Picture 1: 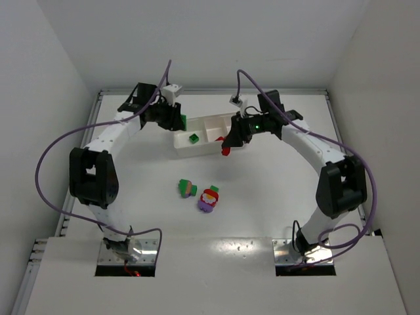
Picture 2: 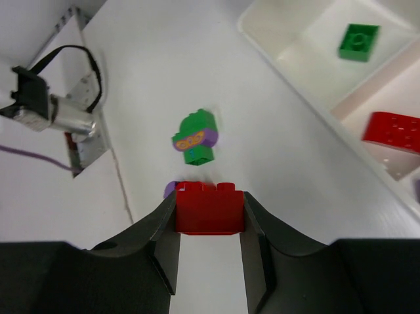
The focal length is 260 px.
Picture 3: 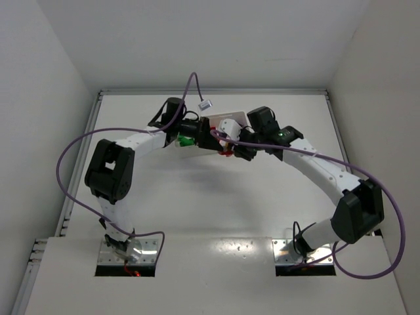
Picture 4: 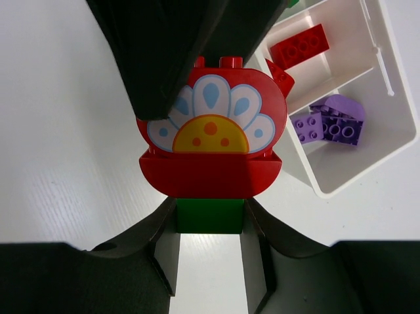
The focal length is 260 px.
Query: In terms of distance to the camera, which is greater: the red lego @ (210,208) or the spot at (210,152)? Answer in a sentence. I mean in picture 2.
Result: The spot at (210,152) is further.
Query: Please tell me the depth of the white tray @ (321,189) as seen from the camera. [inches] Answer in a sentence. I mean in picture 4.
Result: It's about 10.4 inches away.
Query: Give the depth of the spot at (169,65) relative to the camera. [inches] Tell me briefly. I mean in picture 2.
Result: Depth: 18.1 inches.
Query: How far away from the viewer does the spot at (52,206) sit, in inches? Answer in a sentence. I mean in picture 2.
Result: The spot at (52,206) sits about 23.1 inches away.
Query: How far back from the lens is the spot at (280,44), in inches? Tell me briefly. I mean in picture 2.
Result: 13.1 inches, roughly.
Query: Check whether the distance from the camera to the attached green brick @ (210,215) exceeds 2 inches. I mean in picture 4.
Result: Yes
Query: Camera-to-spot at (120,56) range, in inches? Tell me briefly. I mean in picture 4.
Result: Approximately 3.5 inches.
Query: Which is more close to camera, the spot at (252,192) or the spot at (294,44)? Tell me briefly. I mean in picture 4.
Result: The spot at (252,192).
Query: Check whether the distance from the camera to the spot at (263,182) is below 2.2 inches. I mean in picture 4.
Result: No
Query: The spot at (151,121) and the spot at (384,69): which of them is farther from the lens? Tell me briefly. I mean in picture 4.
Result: the spot at (384,69)
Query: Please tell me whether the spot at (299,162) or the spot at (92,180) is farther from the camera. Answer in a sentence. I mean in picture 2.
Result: That's the spot at (92,180).
